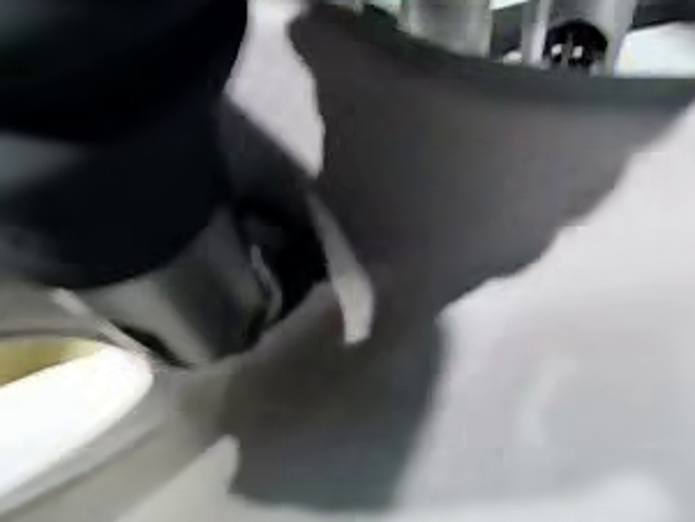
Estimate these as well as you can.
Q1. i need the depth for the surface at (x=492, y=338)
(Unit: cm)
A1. 10.5 cm

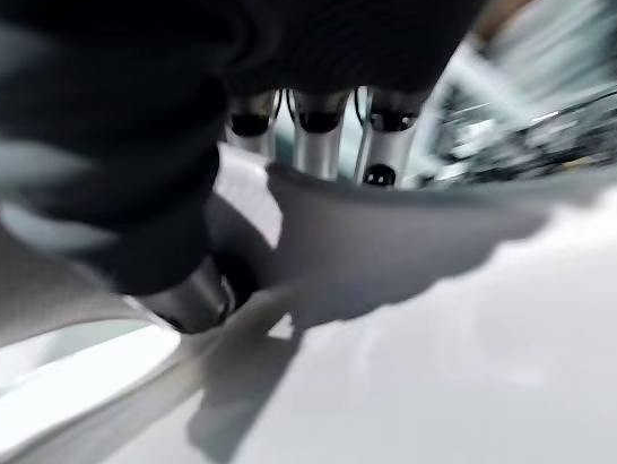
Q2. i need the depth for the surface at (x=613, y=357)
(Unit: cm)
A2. 7.3 cm

